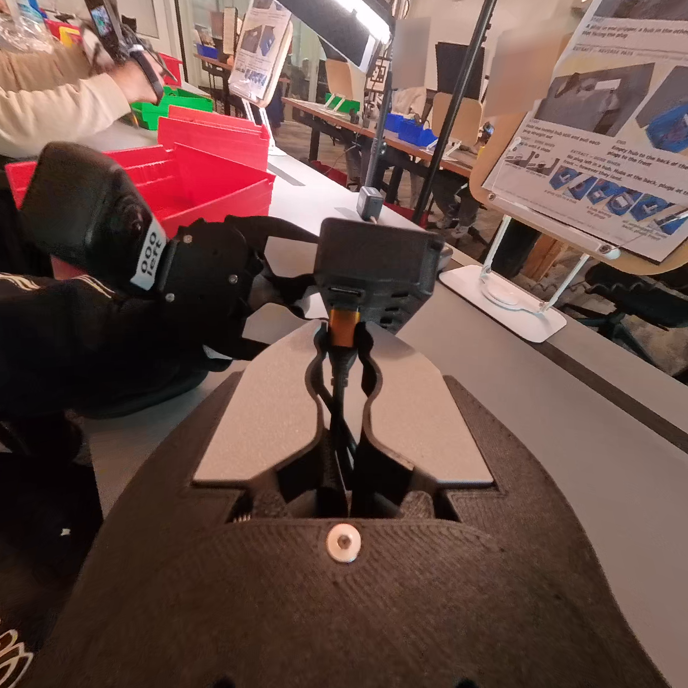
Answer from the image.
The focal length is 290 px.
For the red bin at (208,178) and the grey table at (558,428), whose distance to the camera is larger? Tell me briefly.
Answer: The red bin is more distant.
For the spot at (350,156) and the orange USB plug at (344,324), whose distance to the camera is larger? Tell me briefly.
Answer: The spot at (350,156) is more distant.
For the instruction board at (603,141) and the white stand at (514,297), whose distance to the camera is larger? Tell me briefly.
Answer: The white stand is more distant.
